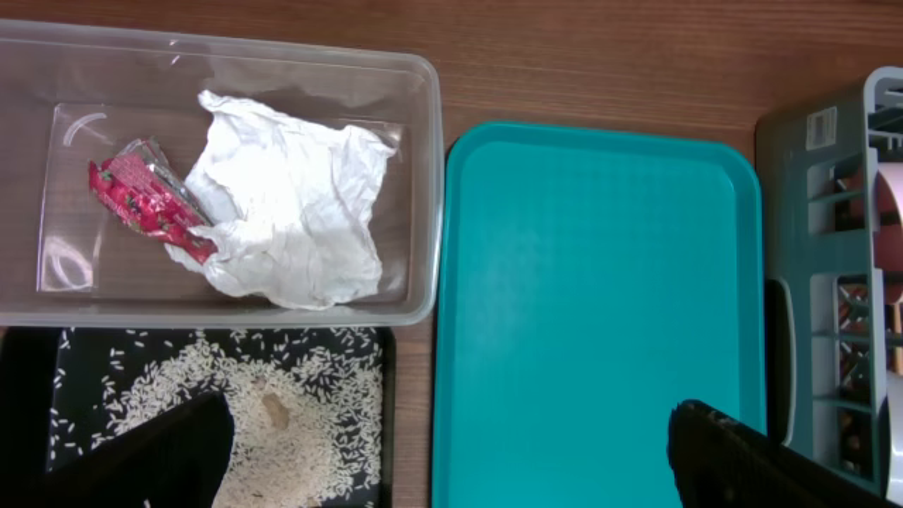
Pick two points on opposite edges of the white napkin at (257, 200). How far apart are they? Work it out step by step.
Physical size ≈ 14.8 cm
Opposite edges: (187, 186), (368, 224)
Size in pixels = √((368 − 187)² + (224 − 186)²) = 185 px
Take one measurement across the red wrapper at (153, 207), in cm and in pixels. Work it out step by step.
Physical size ≈ 4.9 cm
Opposite edges: (128, 225), (184, 187)
Size in pixels = √((184 − 128)² + (225 − 187)²) = 68 px
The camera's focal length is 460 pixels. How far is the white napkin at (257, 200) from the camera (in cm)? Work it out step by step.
Distance = focal length × physical size / size in pixels = 460 × 14.8 / 185 = 36.8 cm
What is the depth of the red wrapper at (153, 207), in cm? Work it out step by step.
Distance = focal length × physical size / size in pixels = 460 × 4.9 / 68 = 33.1 cm
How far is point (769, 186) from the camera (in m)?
0.444
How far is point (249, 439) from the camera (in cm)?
36.2
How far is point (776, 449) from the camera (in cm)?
7.1
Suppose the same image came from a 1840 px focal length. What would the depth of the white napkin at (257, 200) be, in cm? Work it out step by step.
Distance = focal length × physical size / size in pixels = 1840 × 14.8 / 185 = 147.2 cm
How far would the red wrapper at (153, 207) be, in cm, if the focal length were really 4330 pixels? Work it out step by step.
Distance = focal length × physical size / size in pixels = 4330 × 4.9 / 68 = 312.0 cm
